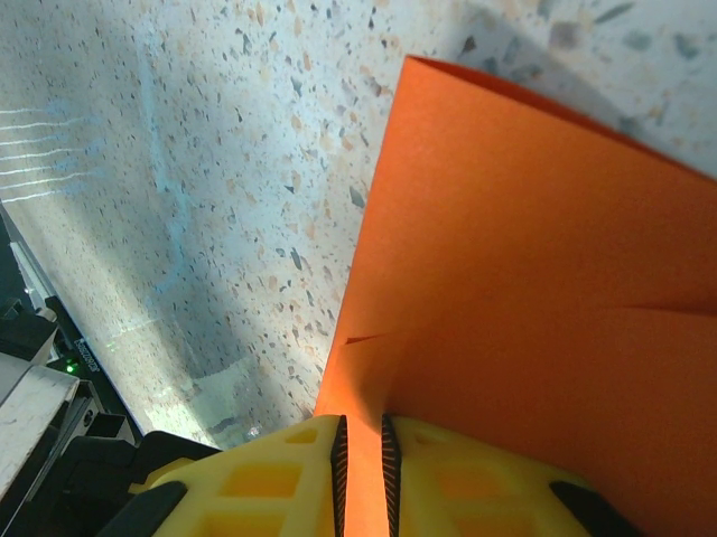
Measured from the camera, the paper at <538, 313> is 5.6 cm away.
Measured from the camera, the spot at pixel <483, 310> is 6.2 cm away.
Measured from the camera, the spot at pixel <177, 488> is 6.1 cm away.
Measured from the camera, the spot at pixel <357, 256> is 7.7 cm away.
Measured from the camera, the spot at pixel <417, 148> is 6.1 cm away.
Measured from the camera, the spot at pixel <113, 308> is 26.1 cm away.
